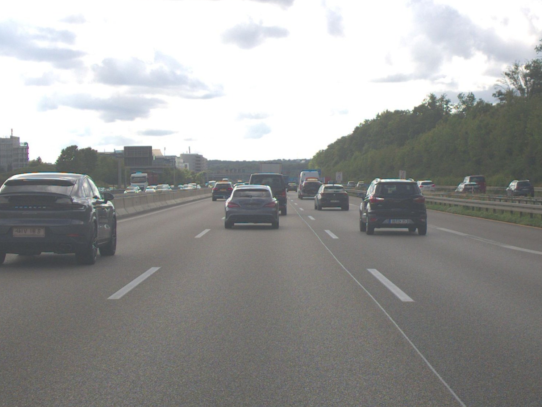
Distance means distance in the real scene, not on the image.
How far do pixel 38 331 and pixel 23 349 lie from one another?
139 cm

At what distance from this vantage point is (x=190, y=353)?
10.9 metres

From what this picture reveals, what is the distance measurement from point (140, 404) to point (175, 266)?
13.4m

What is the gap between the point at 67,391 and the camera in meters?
8.81

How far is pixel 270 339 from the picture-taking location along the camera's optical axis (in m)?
11.9

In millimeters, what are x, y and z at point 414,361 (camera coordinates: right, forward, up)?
(1205, 10416, -1321)

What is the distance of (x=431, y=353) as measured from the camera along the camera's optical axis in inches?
436

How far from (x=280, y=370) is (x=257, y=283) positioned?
8645mm

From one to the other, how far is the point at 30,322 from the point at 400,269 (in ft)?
31.1

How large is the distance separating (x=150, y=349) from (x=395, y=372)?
2.38 m

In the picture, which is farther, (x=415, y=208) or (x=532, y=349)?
(x=415, y=208)

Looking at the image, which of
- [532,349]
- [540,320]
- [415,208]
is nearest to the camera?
[532,349]

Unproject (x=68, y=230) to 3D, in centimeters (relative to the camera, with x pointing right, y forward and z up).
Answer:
(-328, 2013, -44)

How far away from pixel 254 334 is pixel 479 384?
11.3 feet

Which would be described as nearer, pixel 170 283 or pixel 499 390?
pixel 499 390

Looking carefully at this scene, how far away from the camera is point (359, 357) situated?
10675 millimetres

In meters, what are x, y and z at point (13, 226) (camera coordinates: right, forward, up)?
(-4.12, 19.96, -0.36)

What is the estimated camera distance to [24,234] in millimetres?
20087

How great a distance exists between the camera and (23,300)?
1545cm

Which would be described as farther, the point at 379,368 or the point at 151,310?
the point at 151,310

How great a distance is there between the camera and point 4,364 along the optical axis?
10.2 meters

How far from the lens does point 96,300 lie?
15504 mm

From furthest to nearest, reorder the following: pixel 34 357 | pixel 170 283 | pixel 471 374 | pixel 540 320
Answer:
pixel 170 283
pixel 540 320
pixel 34 357
pixel 471 374
